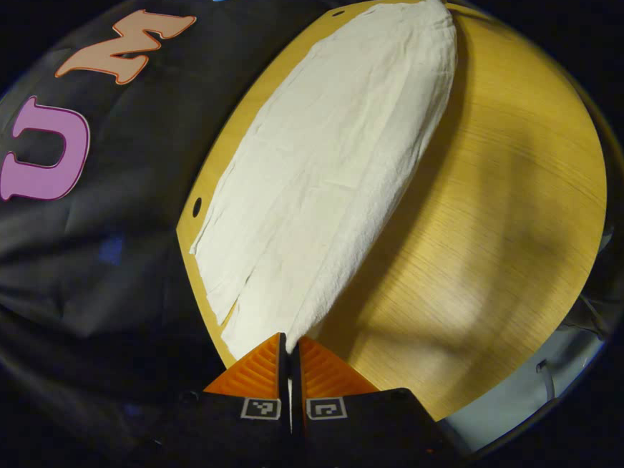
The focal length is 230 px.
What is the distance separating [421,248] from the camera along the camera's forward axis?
5.89 inches

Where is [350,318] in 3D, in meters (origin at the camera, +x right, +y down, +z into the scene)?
(0.032, 0.076, 0.171)

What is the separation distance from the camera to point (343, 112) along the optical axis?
0.232 metres

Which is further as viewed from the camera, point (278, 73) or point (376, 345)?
point (278, 73)

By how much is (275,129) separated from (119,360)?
795 mm

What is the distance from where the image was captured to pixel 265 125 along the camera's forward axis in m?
0.362

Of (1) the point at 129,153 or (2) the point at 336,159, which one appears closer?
(2) the point at 336,159

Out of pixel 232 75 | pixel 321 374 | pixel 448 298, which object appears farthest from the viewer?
pixel 232 75

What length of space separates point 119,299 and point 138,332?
0.530 feet

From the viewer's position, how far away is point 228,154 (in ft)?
1.513

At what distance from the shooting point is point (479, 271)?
4.66 inches

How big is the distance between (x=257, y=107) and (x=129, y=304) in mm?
730

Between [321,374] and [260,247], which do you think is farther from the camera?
[260,247]

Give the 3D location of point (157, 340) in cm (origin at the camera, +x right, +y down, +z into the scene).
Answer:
(-52.2, 41.3, 57.3)

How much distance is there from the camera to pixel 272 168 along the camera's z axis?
30.6cm

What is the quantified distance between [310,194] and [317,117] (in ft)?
0.426

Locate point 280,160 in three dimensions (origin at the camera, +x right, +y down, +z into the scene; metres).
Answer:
(-0.042, -0.115, 0.298)

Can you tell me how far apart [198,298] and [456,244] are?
0.419 metres

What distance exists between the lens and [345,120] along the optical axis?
0.737ft

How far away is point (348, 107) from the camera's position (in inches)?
8.91

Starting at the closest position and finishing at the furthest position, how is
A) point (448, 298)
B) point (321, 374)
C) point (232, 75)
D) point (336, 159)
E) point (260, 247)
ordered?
point (321, 374) → point (448, 298) → point (336, 159) → point (260, 247) → point (232, 75)

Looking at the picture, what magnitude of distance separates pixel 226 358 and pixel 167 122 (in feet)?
2.040

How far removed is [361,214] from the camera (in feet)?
0.461
